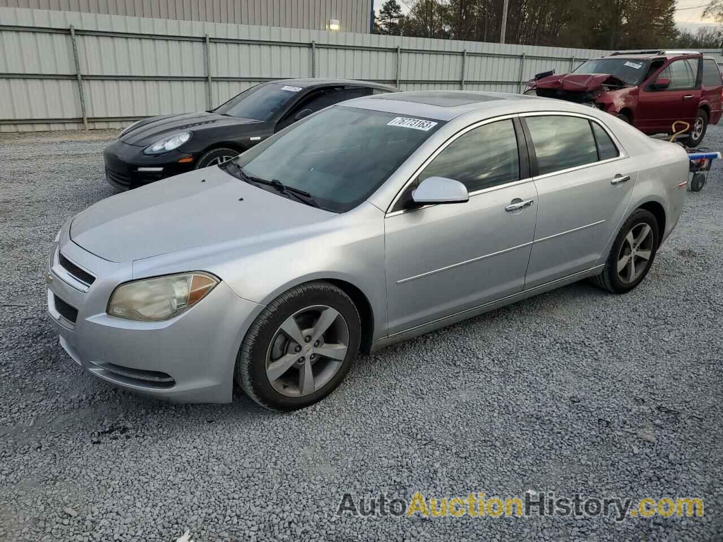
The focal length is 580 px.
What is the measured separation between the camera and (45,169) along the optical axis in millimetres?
8711

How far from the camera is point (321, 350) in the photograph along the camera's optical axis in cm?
300

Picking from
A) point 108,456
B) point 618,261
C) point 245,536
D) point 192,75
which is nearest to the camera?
point 245,536

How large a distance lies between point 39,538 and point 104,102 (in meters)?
12.3

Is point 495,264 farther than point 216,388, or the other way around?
point 495,264

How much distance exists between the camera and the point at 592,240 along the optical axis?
414cm

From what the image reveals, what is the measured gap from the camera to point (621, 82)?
33.9 feet

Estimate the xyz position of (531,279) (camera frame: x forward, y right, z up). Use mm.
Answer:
(3869, 1138, -58)

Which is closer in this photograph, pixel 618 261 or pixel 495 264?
pixel 495 264

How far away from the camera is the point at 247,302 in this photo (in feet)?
8.71

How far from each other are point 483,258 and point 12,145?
10.2 m

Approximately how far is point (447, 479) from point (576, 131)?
2.68 meters

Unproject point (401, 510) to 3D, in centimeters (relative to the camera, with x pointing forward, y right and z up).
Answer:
(240, 17, -99)

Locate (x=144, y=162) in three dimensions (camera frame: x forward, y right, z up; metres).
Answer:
(6.24, -2.34, 1.17)

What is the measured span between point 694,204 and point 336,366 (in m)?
6.75

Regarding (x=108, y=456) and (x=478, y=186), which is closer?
(x=108, y=456)

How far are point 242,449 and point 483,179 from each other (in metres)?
2.06

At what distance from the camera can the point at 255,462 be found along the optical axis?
2654 mm

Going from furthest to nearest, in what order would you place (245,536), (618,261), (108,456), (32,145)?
1. (32,145)
2. (618,261)
3. (108,456)
4. (245,536)

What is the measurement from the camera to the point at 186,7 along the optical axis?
18.4 meters

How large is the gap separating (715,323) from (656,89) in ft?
25.8

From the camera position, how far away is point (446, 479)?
2.57 metres

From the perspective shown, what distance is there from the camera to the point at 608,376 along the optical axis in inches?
136
